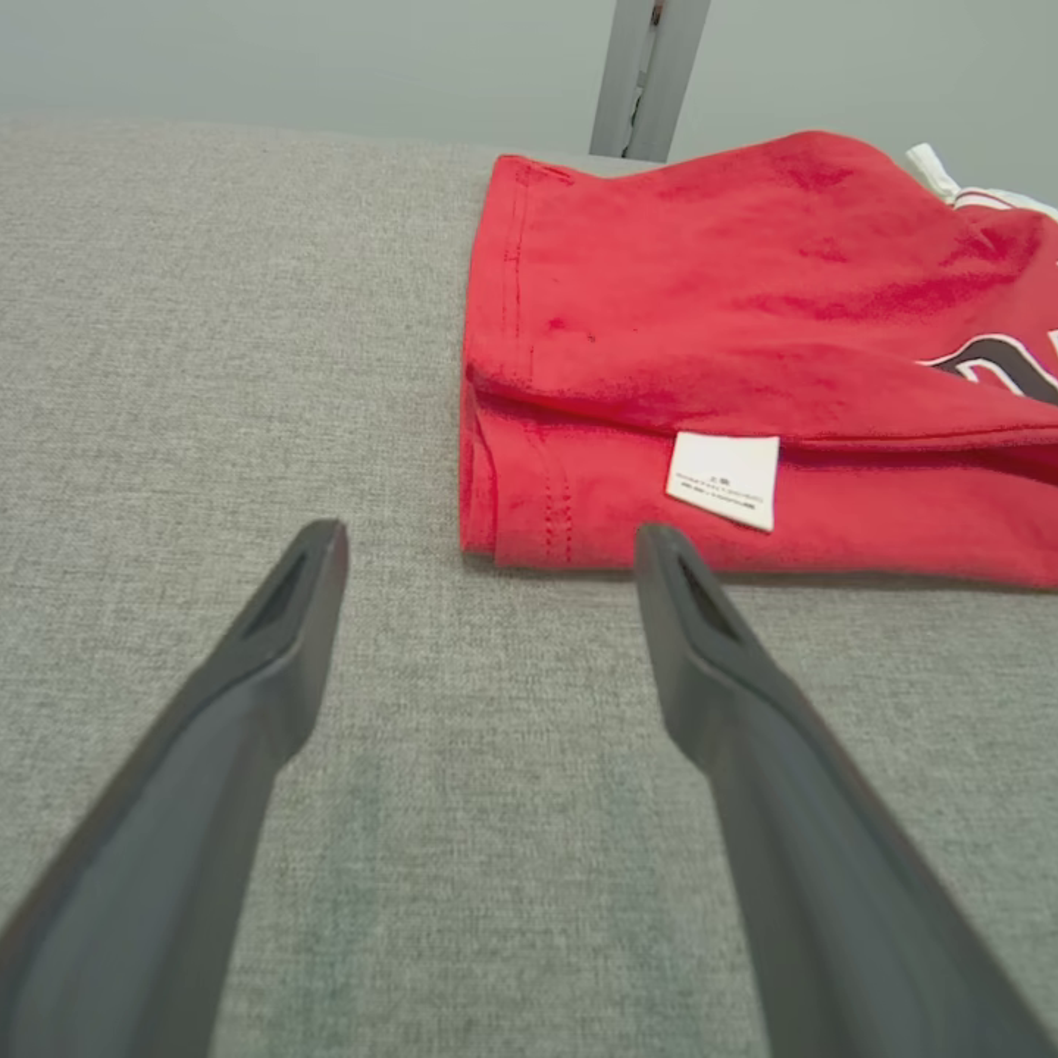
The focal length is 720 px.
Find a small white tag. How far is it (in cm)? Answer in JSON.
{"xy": [720, 479], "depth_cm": 17.6}
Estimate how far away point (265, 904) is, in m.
0.123
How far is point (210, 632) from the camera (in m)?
0.153
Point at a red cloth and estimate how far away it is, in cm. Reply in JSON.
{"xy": [753, 291], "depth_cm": 25.4}
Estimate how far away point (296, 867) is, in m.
0.127
